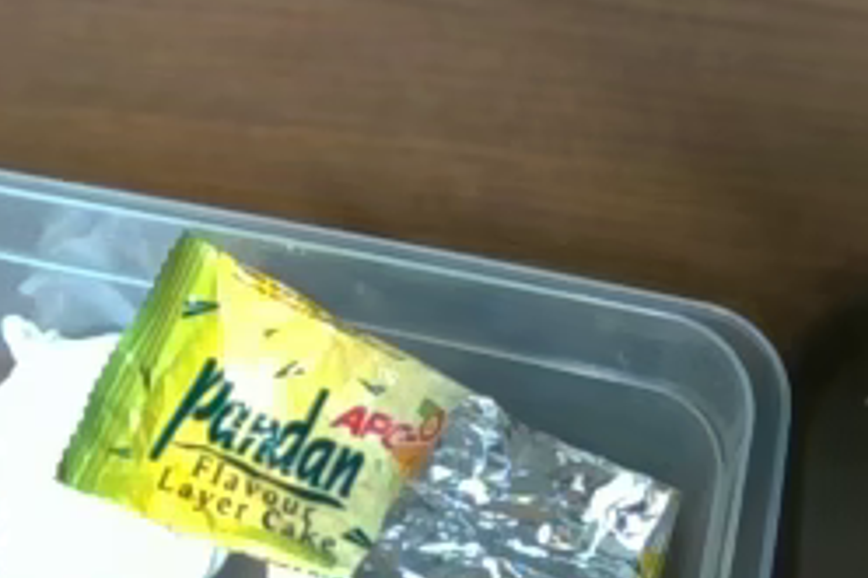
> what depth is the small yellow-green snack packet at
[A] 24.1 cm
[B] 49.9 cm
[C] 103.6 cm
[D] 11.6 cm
[A]
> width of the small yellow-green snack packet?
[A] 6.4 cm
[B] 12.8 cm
[A]
